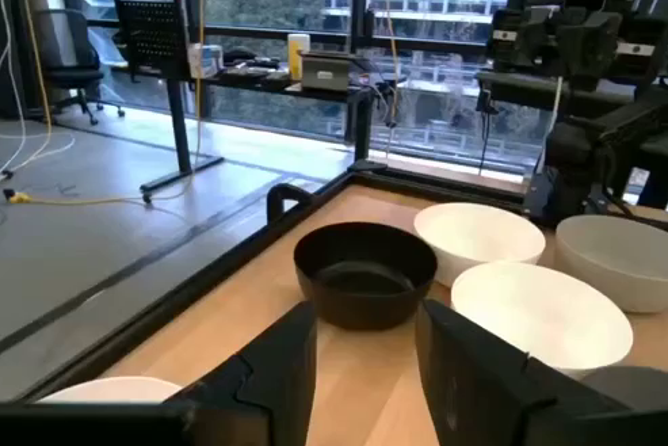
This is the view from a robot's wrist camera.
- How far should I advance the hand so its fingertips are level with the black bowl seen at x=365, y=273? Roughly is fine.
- Estimated 409 millimetres.
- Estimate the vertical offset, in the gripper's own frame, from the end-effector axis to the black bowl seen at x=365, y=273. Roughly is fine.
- Shift 164 millimetres down.
